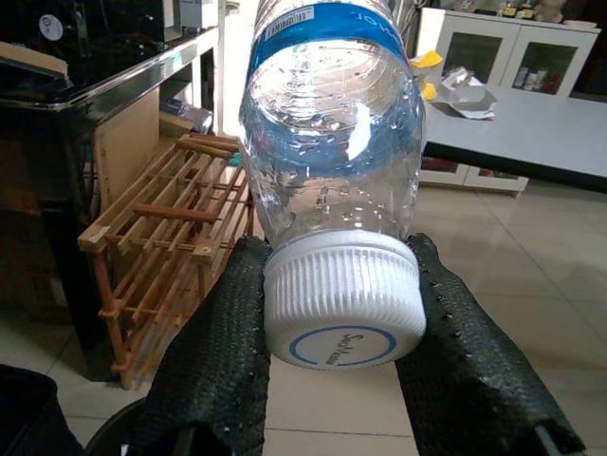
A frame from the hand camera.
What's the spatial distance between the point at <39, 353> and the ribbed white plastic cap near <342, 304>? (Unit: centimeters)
Just about 111.0 cm.
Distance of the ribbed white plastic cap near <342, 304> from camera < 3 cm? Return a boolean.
false
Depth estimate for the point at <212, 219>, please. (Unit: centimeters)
Depth: 72.3 cm.
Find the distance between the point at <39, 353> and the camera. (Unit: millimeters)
Roughly 919 mm.
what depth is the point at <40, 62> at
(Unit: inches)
Looks like 25.2 in.
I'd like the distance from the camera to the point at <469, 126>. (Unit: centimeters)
About 65.7 cm from the camera.
